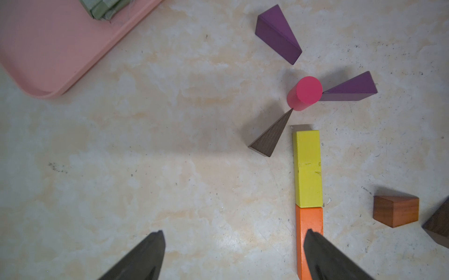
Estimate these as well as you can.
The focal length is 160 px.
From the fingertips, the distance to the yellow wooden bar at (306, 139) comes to 5.8 inches.
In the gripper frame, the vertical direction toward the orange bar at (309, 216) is down.
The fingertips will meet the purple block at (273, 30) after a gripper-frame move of 2.0 inches to the right, 4.7 inches up and 6.1 inches forward.
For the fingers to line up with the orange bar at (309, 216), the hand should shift 3.8 inches to the right.
